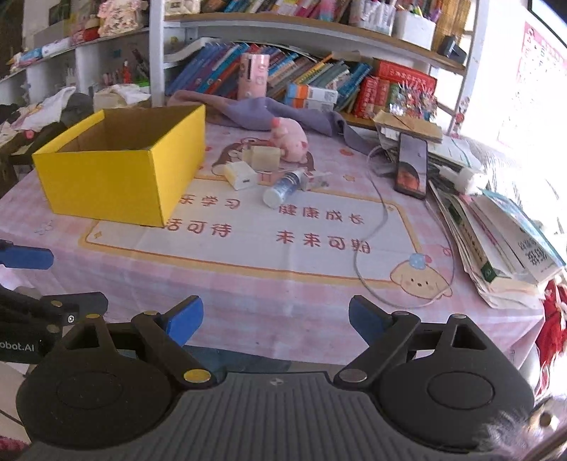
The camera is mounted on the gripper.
width check, the pink pig toy vs 4.4 inches: is it wider
1: No
2: Yes
-> 1
Seen from the camera, which is farther off, the cream block or the table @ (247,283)?
1: the cream block
2: the table
-> 1
How far is the pink pig toy from where the picture was taken?
1: 19 inches
2: 35 inches
-> 1
So how far away from us is the small bottle in this picture?
1: 7 inches
2: 16 inches
-> 2
